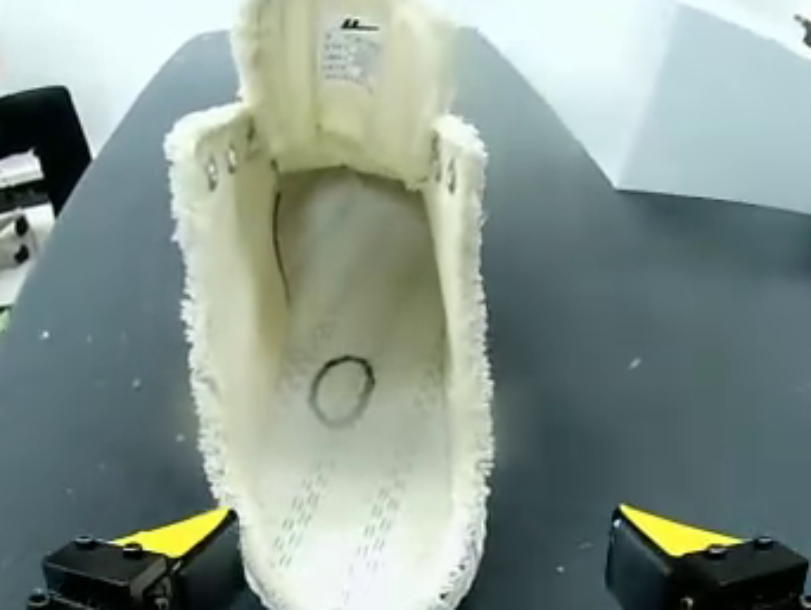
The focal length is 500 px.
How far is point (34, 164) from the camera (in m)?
1.267
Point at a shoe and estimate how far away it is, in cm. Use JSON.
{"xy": [342, 335], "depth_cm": 19.5}
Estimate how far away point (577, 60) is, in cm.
33.7
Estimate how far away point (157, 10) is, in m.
1.070
